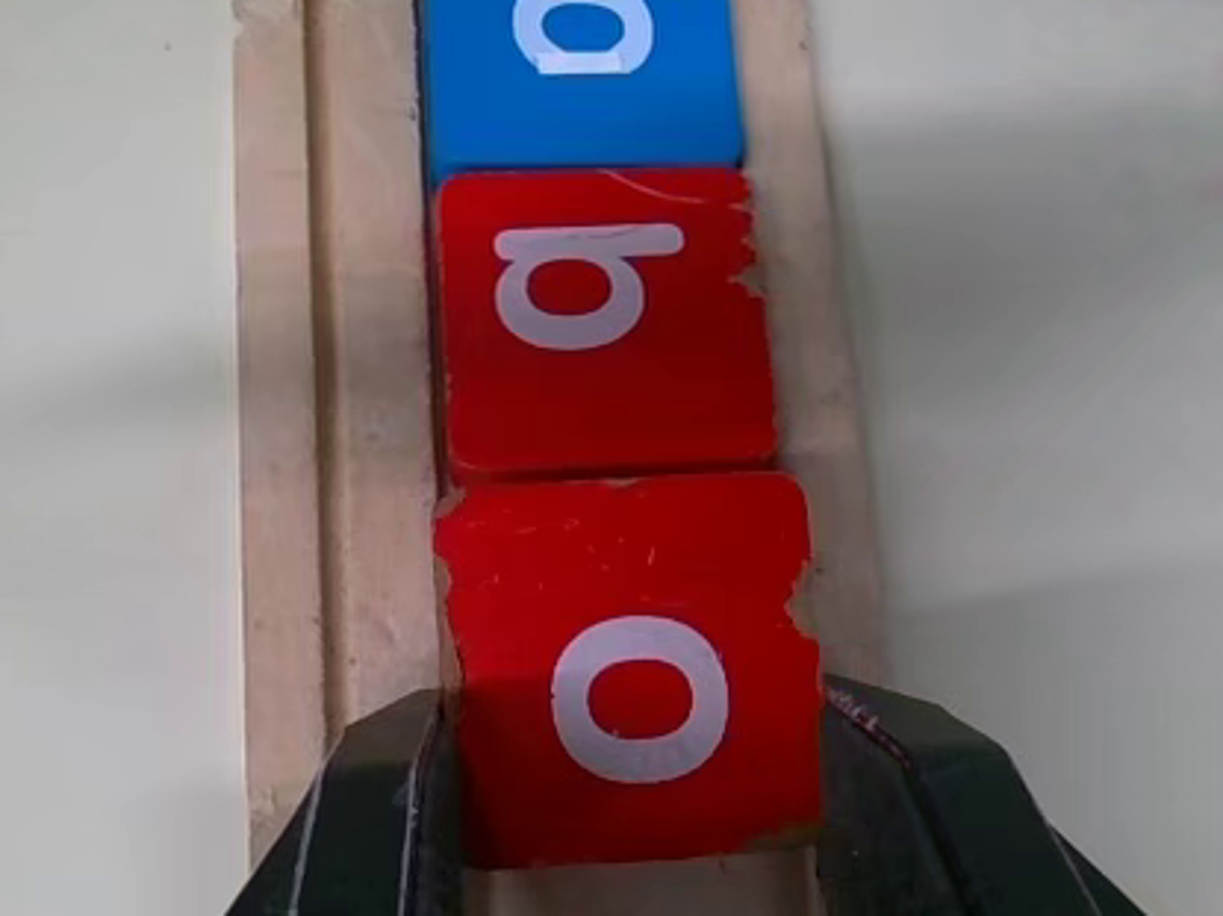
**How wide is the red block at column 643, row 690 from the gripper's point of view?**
about 3.0 cm

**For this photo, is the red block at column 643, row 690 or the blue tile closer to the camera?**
the red block

